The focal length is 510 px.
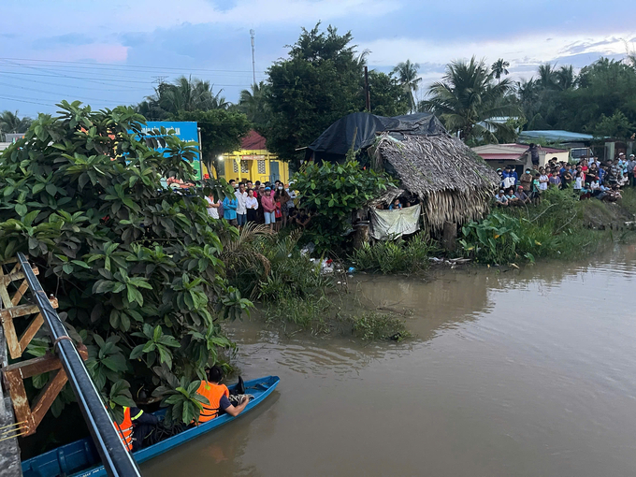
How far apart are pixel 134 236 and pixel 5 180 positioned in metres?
1.34

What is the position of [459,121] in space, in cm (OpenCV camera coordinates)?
(680, -563, 2455)

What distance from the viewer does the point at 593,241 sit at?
1391 cm

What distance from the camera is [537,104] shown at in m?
36.6

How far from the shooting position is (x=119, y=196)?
4.66 metres

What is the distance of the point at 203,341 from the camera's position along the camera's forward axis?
473 centimetres

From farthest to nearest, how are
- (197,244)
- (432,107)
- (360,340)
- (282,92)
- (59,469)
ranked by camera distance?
1. (432,107)
2. (282,92)
3. (360,340)
4. (197,244)
5. (59,469)

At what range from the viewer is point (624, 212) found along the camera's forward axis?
17.7 metres

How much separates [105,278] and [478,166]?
12.1 metres

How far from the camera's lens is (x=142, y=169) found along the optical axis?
4.80 meters

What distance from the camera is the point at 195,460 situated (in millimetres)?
4969

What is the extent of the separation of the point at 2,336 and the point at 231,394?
11.6ft

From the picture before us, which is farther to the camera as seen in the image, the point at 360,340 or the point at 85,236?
the point at 360,340

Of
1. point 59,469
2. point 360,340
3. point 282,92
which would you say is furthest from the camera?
point 282,92

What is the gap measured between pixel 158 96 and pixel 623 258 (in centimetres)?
3068

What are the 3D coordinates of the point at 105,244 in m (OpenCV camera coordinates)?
(-1.81, 0.05, 4.36)

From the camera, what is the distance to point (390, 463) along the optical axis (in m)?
4.84

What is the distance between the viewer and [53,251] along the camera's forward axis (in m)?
4.26

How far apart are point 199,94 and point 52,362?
34478 millimetres

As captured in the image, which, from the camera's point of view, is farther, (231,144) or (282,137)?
(231,144)

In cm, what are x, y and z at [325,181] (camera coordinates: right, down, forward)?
(16, -126, 1135)

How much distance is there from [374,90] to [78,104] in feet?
60.1

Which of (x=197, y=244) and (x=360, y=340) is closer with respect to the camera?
(x=197, y=244)
